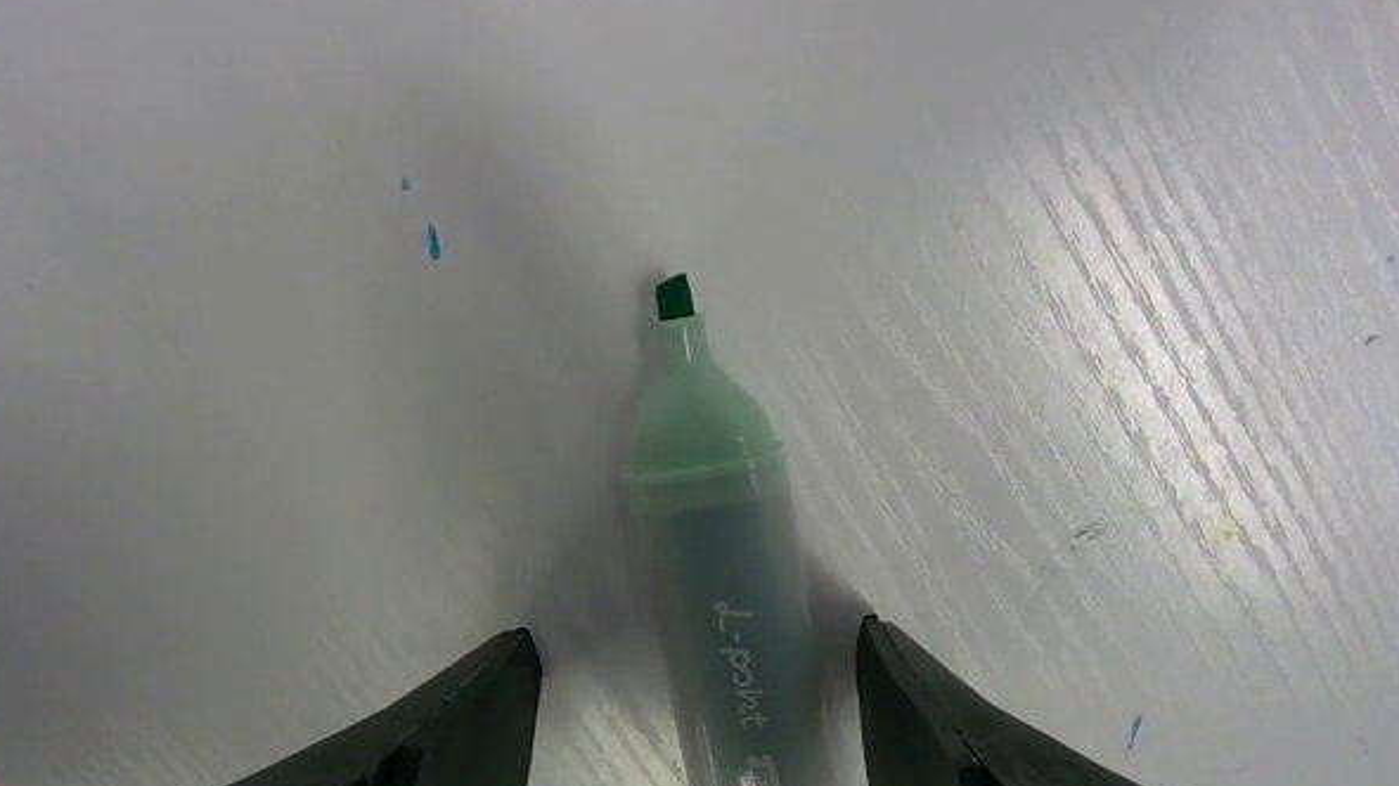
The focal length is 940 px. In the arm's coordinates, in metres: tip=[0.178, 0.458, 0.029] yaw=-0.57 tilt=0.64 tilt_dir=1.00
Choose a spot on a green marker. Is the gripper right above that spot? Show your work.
Green marker: pixel (706, 481)
Spot straight below the gripper: (696, 646)
Error right in the image: about 0.002 m
Error up in the image: about 0.028 m
Image right, in the arm's axes = (cos(yaw), sin(yaw)) = (cos(-0.57), sin(-0.57)) = (0.842, -0.540)
Image up, in the arm's axes = (-sin(yaw), cos(yaw)) = (0.540, 0.842)
Move = error right * image right + error up * image up = 0.002 * (0.842, -0.540) + 0.028 * (0.540, 0.842) = (0.017, 0.022) m
Goal = tip + move = (0.178, 0.458) + (0.017, 0.022) = (0.195, 0.480) m
Length of the move = sqrt(0.017^2 + 0.022^2) = 0.028 m
Lined up (within 0.02 m)? 0.028 >= 0.02, so no
